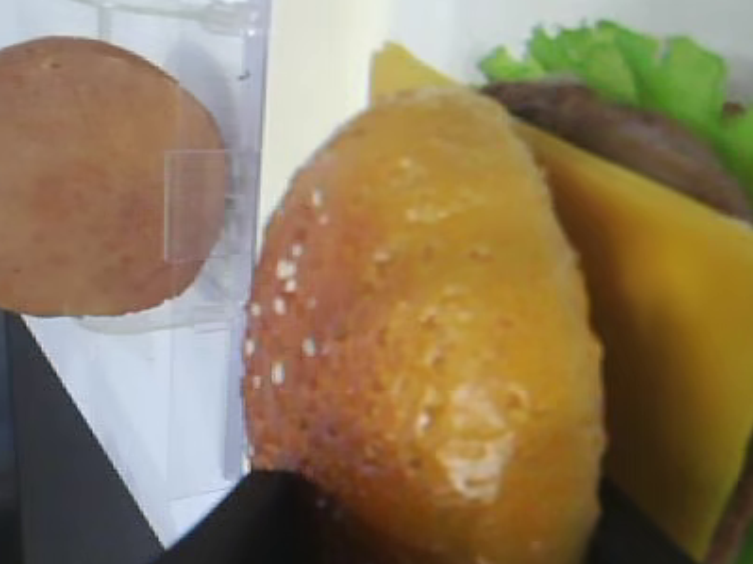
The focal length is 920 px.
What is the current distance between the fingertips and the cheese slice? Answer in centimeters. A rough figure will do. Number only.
4

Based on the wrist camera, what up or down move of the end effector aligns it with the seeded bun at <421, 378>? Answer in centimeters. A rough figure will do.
3 up

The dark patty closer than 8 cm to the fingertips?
Yes

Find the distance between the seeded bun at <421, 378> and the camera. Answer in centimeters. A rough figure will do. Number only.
9

